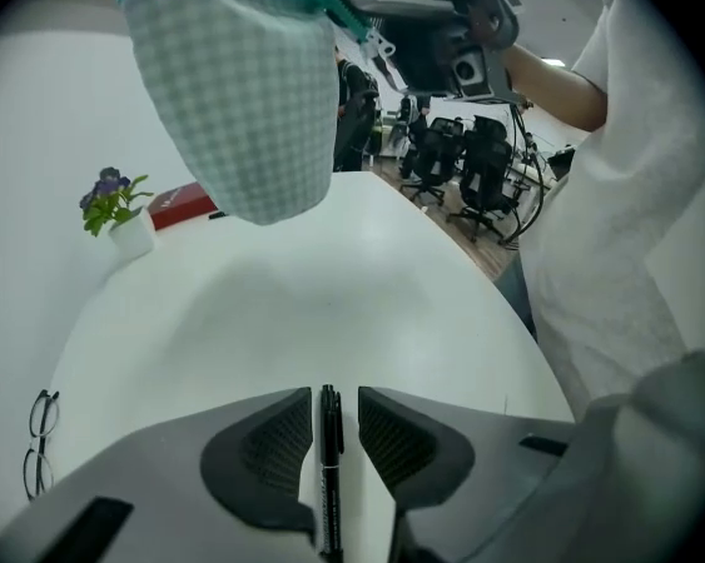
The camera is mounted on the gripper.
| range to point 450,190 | 244 centimetres. |
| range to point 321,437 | 10 centimetres. |
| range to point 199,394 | 10 centimetres. |
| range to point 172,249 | 23 centimetres. |
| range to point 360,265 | 21 centimetres. |
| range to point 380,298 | 18 centimetres. |
